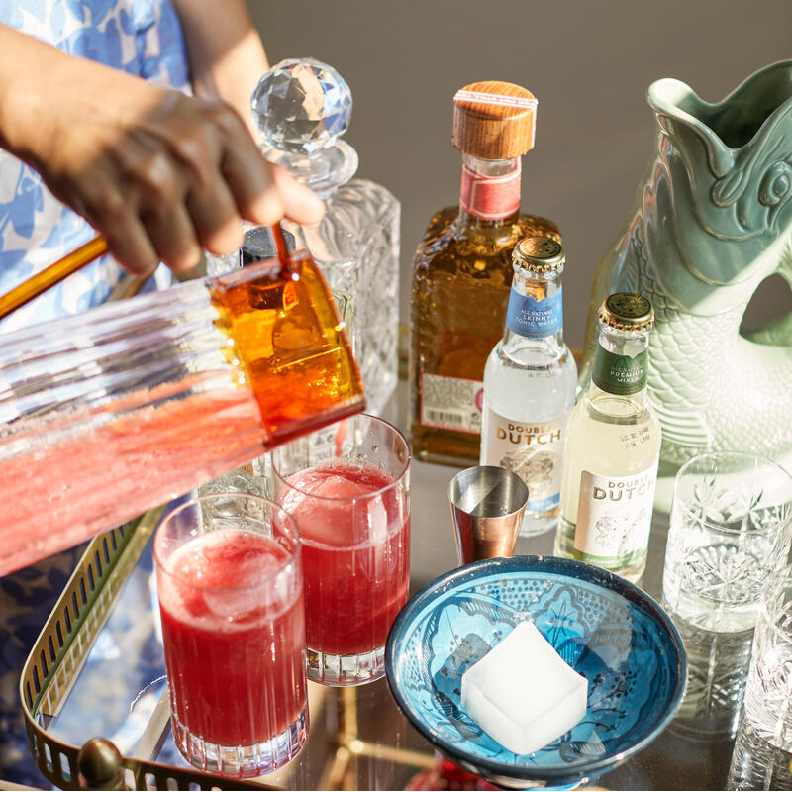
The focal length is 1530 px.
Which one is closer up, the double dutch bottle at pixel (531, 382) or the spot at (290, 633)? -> The spot at (290, 633).
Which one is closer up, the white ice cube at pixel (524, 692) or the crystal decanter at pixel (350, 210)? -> The white ice cube.
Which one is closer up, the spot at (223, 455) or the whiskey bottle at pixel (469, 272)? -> The spot at (223, 455).
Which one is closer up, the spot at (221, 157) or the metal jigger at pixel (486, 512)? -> The spot at (221, 157).
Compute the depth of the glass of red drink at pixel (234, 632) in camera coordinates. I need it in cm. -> Approximately 70.5 centimetres.
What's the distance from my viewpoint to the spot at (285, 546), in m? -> Approximately 0.729 metres.
